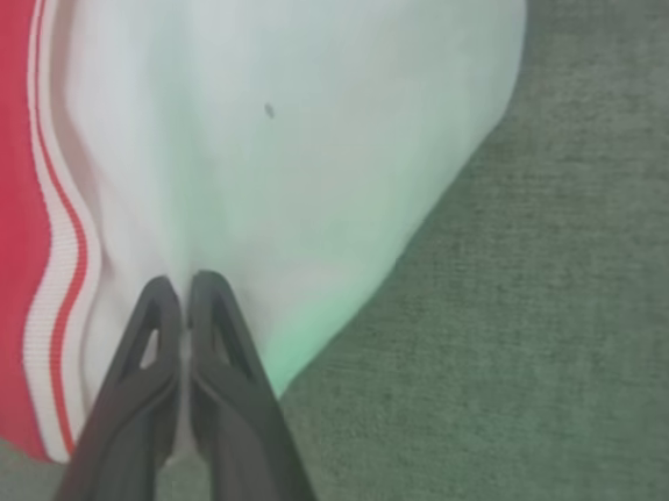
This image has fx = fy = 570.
3D dist the spot at pixel (524, 221) to the spot at pixel (556, 500)	0.063 metres
the spot at pixel (556, 500) z-depth	0.150 metres
3D distance between the spot at pixel (442, 427) and the spot at pixel (15, 117)	0.128 metres
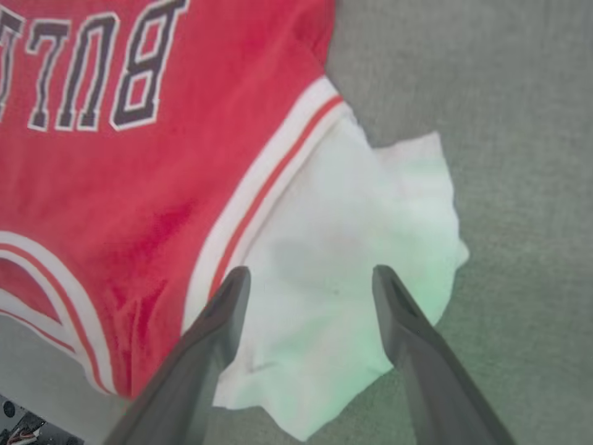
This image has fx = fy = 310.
3D dist the spot at pixel (247, 162) to the spot at pixel (514, 334)	0.149 metres
the spot at pixel (247, 162) z-depth	0.149 metres
3D distance between the spot at pixel (519, 62) and the spot at pixel (113, 141)	0.215 metres
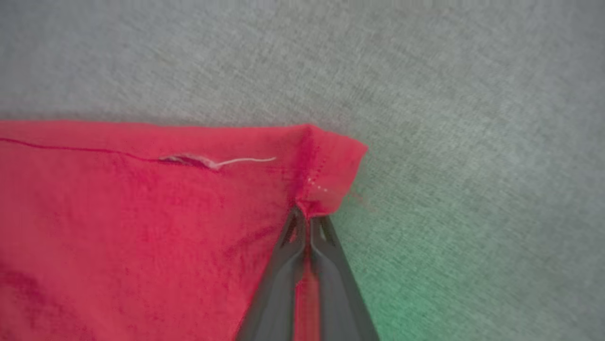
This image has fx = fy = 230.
3D dist the spot at pixel (463, 224) to the spot at pixel (410, 238)	0.026 metres
the spot at pixel (393, 135) z-depth	0.107 metres
3D distance between the spot at pixel (393, 135) and the spot at pixel (236, 98)	0.076 metres
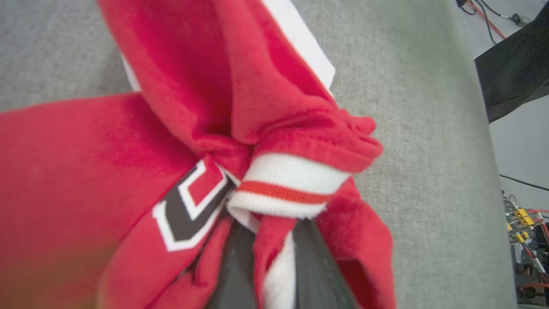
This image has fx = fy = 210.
3D dist the spot at pixel (480, 249) to the spot at pixel (478, 202)	0.030 metres
the spot at pixel (505, 251) z-depth	0.137 metres
3D distance between the spot at pixel (465, 113) and the spot at pixel (415, 268)	0.125 metres
